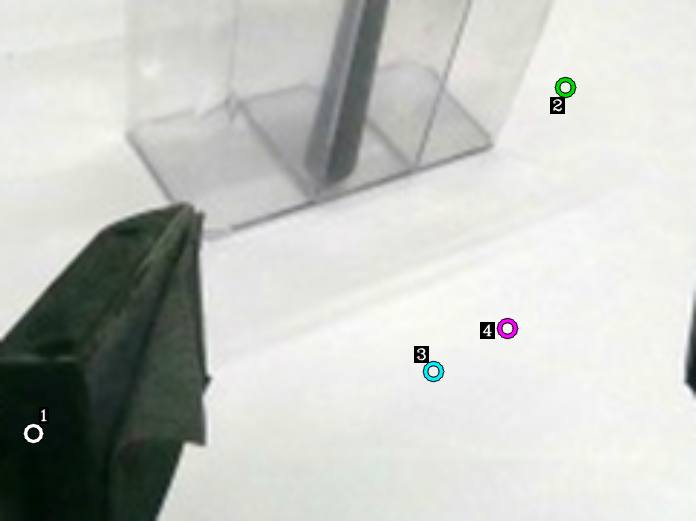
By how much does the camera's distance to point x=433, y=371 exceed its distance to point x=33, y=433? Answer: 175 millimeters
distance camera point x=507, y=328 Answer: 262 millimeters
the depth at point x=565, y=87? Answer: 366 millimeters
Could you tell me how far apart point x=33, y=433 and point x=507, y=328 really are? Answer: 206 millimeters
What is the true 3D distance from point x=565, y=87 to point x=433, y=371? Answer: 177 millimeters
